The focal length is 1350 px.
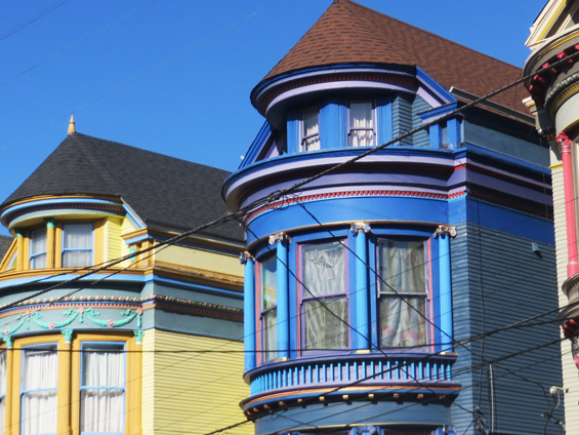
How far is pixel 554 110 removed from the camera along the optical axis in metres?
22.5

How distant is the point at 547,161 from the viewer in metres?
29.5

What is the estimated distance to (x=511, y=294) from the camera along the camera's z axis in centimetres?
2779

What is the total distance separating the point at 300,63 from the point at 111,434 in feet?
35.3

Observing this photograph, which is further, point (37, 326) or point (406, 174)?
point (37, 326)

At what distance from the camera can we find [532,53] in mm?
22925

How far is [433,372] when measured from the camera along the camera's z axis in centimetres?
2653

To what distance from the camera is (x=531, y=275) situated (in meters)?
28.5

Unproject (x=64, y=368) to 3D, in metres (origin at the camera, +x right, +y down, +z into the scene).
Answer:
(-5.52, 3.71, 33.15)

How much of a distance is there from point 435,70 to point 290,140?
4101 mm

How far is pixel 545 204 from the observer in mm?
28936

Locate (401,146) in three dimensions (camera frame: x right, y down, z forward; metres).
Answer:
(2.31, -1.47, 27.81)

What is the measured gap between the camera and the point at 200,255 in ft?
117

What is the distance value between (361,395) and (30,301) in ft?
36.3

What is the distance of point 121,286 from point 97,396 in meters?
2.79

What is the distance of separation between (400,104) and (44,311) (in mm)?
10962

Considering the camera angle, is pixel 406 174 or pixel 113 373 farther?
pixel 113 373

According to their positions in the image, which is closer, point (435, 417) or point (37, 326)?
point (435, 417)

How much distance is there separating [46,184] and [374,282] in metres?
11.6

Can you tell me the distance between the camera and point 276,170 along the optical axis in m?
27.7

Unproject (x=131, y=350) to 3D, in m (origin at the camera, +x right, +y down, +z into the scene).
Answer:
(-3.95, 3.32, 33.79)
